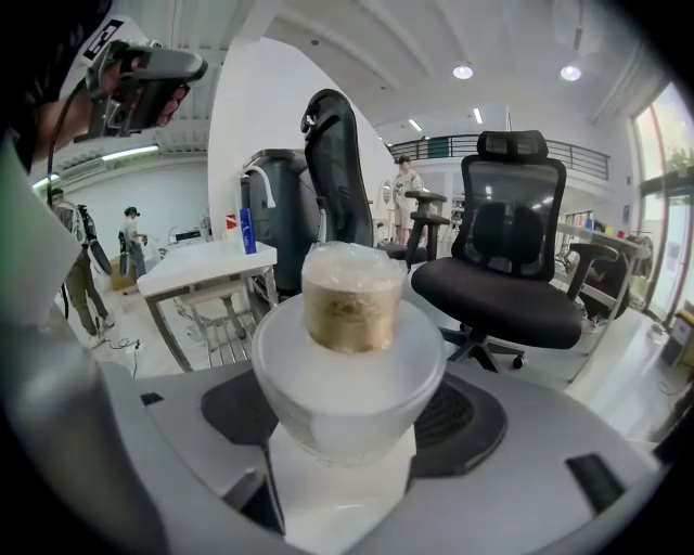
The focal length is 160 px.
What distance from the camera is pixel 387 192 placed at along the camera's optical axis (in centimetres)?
347.2

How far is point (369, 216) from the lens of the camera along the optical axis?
61.6 centimetres

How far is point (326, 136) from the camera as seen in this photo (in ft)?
1.72

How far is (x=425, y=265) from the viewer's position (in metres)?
0.52

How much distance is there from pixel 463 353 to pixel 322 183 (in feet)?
3.15

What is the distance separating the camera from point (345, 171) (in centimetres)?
54.7

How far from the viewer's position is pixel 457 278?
46.3 cm

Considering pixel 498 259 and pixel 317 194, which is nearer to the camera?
pixel 498 259

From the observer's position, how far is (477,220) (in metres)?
0.65

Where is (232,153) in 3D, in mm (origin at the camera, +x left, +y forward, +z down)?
(863, 894, -917)

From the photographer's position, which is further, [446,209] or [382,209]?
[446,209]

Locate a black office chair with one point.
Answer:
(511, 270)

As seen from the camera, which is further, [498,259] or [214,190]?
[214,190]

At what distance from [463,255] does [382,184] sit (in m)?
3.20

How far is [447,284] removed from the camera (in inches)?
16.63

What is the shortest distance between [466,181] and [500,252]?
393 millimetres

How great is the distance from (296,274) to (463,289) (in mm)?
935

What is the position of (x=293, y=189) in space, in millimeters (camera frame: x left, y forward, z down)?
(334, 896, -529)

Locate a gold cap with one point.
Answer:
(351,297)
